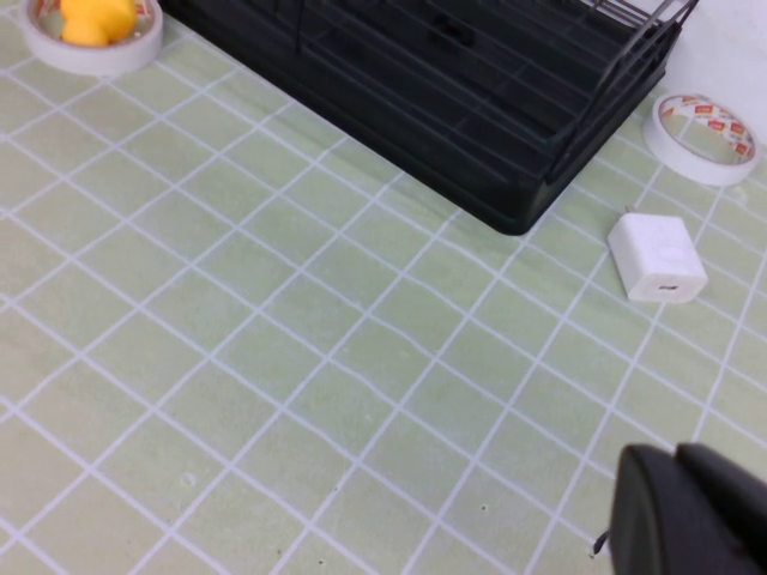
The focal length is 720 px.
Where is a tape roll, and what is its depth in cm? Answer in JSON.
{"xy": [690, 132], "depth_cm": 60.5}
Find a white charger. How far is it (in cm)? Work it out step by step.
Pixel: (659, 264)
Opposite edges: (640, 213), (673, 302)
Size in the image = sqrt((673 - 640)**2 + (302 - 213)**2) = 95 px
Real size ~ 6.2 cm
Depth = focal length * real size / size in the image = 720 * 6.2 / 95 = 47.0 cm
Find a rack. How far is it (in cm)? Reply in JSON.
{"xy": [405, 72], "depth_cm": 50.7}
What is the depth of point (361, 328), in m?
0.41
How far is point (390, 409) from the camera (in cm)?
38.6
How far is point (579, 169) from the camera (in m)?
0.53
